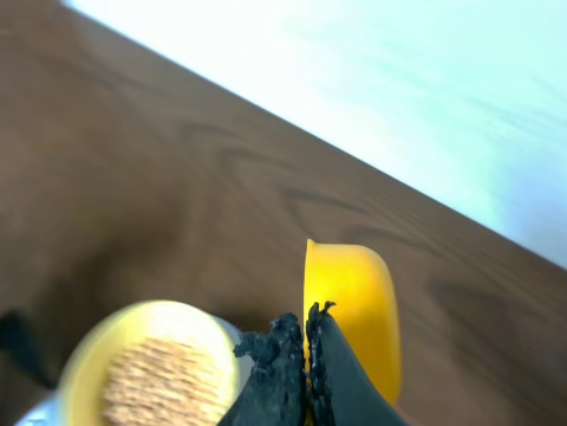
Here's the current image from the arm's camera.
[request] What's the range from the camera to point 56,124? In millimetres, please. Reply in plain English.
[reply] Looking through the camera, point 56,124 is about 583 millimetres away.
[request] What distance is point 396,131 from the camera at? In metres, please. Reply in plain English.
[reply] The z-distance from the camera to point 396,131 is 0.434 metres.
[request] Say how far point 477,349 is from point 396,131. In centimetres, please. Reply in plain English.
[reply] Between point 477,349 and point 396,131, the distance is 24.1 centimetres.
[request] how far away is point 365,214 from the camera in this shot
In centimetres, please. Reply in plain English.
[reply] The distance between the lens and point 365,214 is 45.4 centimetres.
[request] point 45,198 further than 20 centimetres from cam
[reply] yes
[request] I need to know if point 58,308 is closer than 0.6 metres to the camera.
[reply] yes
